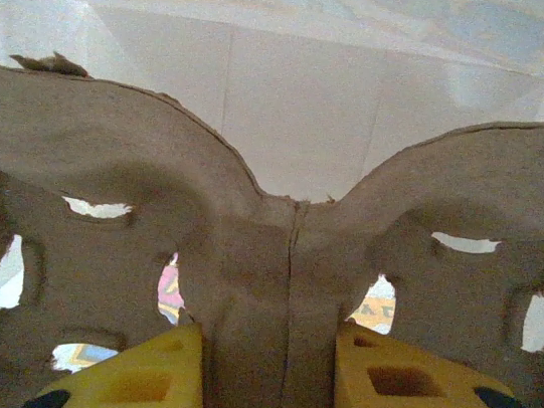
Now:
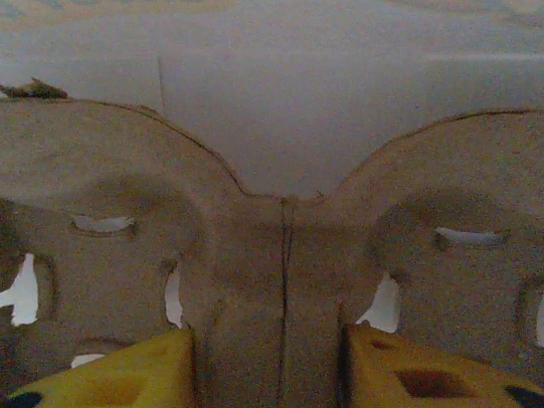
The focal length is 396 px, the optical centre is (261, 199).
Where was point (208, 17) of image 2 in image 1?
[261, 81]
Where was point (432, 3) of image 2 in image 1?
[381, 89]
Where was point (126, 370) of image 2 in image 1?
on the gripper
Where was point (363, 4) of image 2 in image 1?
[345, 85]
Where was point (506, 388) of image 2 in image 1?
on the gripper
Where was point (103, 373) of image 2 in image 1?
on the gripper
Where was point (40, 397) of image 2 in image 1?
on the gripper
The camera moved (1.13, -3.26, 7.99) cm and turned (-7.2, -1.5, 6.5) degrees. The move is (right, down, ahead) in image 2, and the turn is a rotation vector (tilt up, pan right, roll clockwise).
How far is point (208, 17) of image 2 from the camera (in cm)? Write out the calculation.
Match in image 1: (261, 81)
Lens distortion: small
Corrected for the turn = (261, 81) rotated by (7.2, 1.5, -6.5) degrees = (255, 25)
Parallax in x = 255 - 208 = 47 px
Pixels from centre = 255 - 261 = -6 px
Depth = (focal length * move right - pixels from centre * move ahead) / parallax = (396 * 1.13 - (-6) * 7.99) / 47 = (447.48 - (-47.94)) / 47 = 495.42 / 47 = 10.5 cm
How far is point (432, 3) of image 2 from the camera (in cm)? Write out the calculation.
Match in image 1: (381, 89)
Lens distortion: small
Corrected for the turn = (381, 89) rotated by (7.2, 1.5, -6.5) degrees = (381, 18)
Parallax in x = 381 - 432 = -51 px
Pixels from centre = 381 - 261 = 120 px
Depth = (focal length * move right - pixels from centre * move ahead) / parallax = (396 * 1.13 - 120 * 7.99) / (-51) = (447.48 - 958.8) / (-51) = -511.32 / (-51) = 10.0 cm
